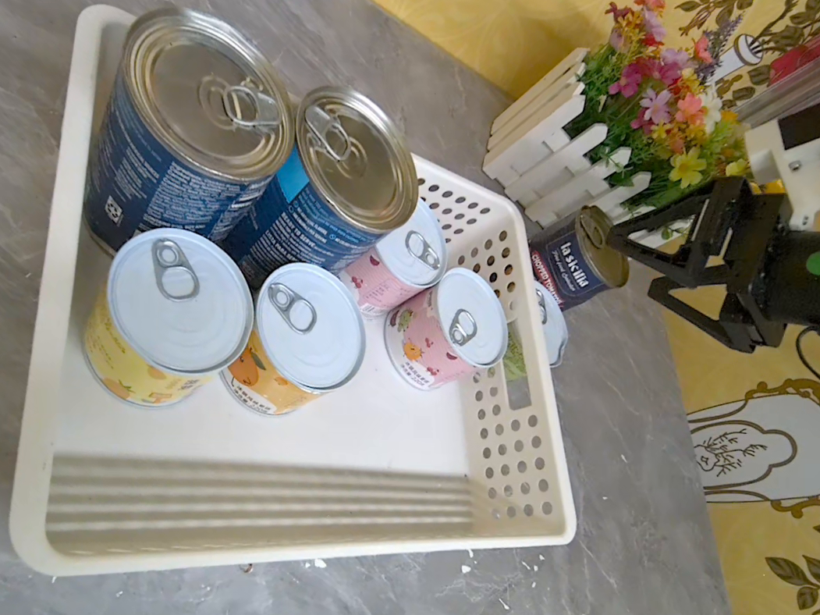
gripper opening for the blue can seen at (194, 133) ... 8cm
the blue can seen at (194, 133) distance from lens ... 24cm
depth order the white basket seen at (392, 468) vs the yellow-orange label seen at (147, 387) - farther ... the white basket
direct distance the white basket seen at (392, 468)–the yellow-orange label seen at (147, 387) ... 19cm
